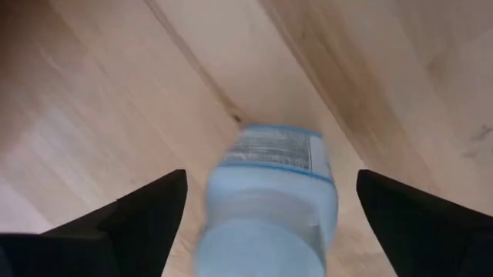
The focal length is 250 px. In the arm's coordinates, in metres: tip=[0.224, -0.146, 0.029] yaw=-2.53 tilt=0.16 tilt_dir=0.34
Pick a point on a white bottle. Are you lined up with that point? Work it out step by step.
White bottle: pixel (269, 230)
Where the gripper would land: (271, 184)
Error right in the picture ≈ 0.002 m
Error up in the picture ≈ 0.005 m (measured in the arm's xy plane; from this camera angle, the point appears below the landing spot)
Picture right, in the arm's axes = (cos(yaw), sin(yaw)) = (cos(-2.53), sin(-2.53)) = (-0.819, -0.574)
Picture up, in the arm's axes = (-sin(yaw), cos(yaw)) = (0.574, -0.819)
Move = error right × picture right + error up × picture up = 0.002 × (-0.819, -0.574) + 0.005 × (0.574, -0.819) = (0.001, -0.005) m
Target = tip + move = (0.224, -0.146) + (0.001, -0.005) = (0.225, -0.151) m
Length of the move = √(0.001² + (-0.005)²) = 0.005 m
Lined up (within 0.02 m)? 0.005 < 0.02, so yes
